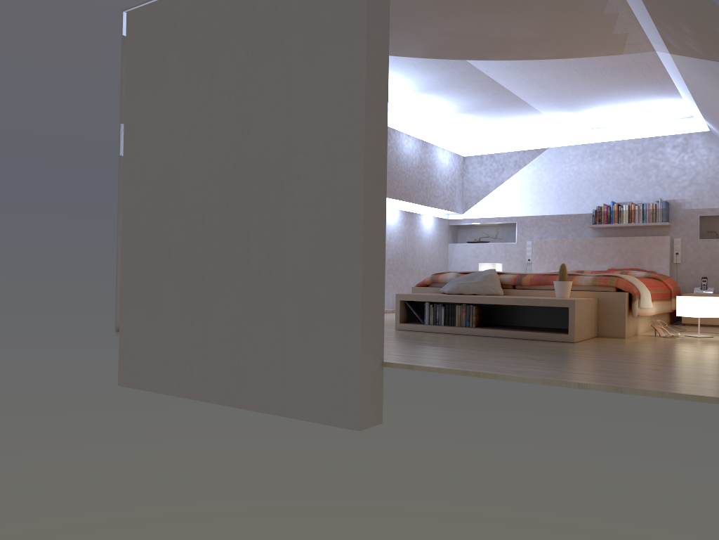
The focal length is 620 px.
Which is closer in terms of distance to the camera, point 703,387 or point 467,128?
point 703,387

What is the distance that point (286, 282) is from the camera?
339 cm

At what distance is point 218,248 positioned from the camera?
3705mm

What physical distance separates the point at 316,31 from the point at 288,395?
1.95 m

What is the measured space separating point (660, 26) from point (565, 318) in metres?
2.21

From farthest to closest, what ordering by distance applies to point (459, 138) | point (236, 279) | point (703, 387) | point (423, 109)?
point (459, 138) > point (423, 109) > point (236, 279) > point (703, 387)

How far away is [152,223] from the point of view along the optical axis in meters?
4.07

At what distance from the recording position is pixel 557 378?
2.81 m

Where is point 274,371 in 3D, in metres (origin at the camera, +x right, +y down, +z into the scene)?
(-0.47, 0.56, 3.43)

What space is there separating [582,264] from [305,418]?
18.4 feet

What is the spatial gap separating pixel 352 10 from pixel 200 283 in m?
1.79

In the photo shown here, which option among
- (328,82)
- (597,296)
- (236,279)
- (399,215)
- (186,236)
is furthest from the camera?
(399,215)

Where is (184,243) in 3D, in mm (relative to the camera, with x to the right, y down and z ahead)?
(-1092, -164, 3881)

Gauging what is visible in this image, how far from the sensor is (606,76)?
232 inches

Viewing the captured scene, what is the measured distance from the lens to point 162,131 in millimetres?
4026

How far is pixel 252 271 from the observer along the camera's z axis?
11.6 feet

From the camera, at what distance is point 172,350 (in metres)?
3.93

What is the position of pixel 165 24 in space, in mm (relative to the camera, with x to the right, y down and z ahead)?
(-1257, -1585, 4033)

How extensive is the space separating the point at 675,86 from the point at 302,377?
506cm

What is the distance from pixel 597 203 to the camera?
7902 mm

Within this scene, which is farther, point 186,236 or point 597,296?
point 597,296

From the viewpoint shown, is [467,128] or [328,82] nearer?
[328,82]

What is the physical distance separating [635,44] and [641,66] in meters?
0.58
